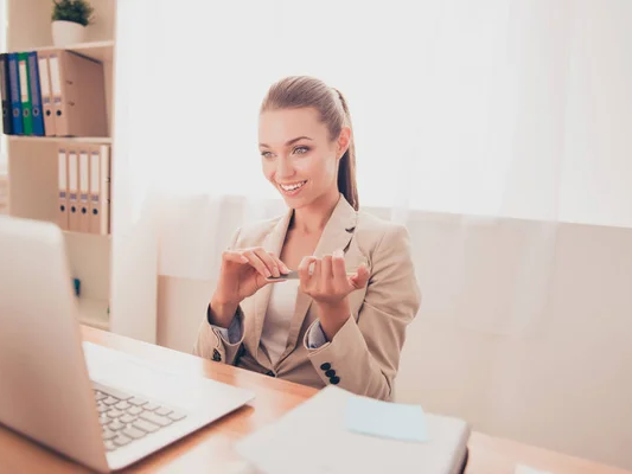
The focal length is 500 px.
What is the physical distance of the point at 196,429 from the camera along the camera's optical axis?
60cm

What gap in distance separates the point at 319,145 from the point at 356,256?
0.28 metres

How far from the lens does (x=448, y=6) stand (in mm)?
1586

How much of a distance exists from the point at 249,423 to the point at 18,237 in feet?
1.19

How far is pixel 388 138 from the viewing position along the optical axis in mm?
1741

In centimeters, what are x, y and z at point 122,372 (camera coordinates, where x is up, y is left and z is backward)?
(-20, 29, -73)

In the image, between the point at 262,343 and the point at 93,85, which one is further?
the point at 93,85

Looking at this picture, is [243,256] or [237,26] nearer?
[243,256]

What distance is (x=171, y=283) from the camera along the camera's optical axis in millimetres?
2370

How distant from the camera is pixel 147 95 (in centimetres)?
212

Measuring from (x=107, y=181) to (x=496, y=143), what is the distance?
1513mm

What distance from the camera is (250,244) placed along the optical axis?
134cm

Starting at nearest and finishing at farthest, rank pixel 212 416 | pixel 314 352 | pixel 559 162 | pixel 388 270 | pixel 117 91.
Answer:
pixel 212 416 < pixel 314 352 < pixel 388 270 < pixel 559 162 < pixel 117 91

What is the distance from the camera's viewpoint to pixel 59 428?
0.49m

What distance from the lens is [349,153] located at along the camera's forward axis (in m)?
1.30

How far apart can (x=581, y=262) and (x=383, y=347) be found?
0.84 metres

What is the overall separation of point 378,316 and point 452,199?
2.34 ft

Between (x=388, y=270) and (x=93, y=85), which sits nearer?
(x=388, y=270)

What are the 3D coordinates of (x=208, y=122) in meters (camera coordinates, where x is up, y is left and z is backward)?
(0.48, 0.46, -2.08)

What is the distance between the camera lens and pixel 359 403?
0.60 meters

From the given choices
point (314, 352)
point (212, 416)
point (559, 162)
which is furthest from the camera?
point (559, 162)

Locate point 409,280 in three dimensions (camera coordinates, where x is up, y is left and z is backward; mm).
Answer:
(-98, -211, -1127)

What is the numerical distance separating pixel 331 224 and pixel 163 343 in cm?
154
